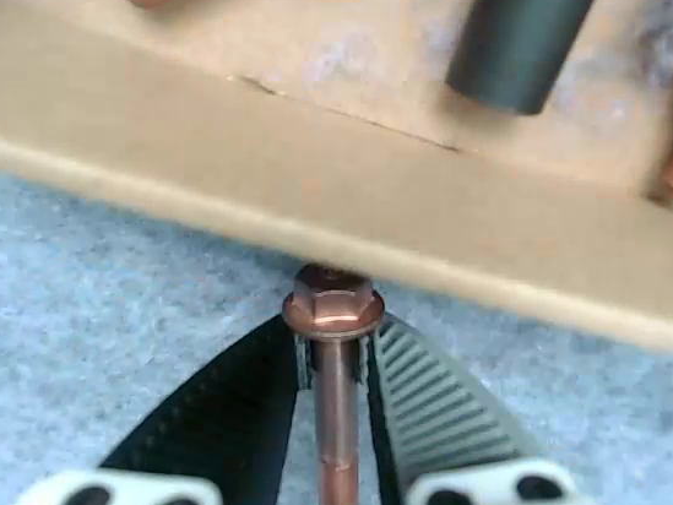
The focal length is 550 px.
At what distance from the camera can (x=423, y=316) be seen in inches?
5.34

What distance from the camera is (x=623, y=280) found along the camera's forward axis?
0.270 feet

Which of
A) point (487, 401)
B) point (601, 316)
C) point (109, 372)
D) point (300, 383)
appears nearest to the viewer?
point (601, 316)

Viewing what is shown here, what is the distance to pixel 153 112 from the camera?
0.277ft

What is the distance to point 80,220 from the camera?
0.129 m

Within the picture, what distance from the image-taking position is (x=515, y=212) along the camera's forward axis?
0.093 meters

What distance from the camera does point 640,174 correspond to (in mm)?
114

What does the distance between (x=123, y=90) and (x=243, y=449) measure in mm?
60

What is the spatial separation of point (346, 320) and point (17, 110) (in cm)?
6.8

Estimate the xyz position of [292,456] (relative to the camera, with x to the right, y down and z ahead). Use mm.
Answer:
(-13, 59, 163)

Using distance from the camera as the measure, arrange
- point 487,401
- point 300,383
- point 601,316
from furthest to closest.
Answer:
point 300,383 > point 487,401 > point 601,316

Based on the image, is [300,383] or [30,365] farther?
[30,365]

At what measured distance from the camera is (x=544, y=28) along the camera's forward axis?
3.45 inches

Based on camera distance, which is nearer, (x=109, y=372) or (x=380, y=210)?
(x=380, y=210)

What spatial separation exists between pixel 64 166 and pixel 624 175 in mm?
104

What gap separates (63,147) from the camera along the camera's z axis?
2.65 inches

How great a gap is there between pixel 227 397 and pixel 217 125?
0.158 ft

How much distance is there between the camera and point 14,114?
0.230 feet

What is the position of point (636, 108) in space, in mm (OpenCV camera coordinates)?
(58, -28, 107)

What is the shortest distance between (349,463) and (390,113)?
0.264 ft

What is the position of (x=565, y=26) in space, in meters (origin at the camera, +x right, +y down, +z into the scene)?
(0.037, -0.036, 0.088)

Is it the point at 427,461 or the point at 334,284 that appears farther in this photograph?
the point at 334,284

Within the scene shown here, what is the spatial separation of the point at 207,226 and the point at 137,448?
0.040 meters
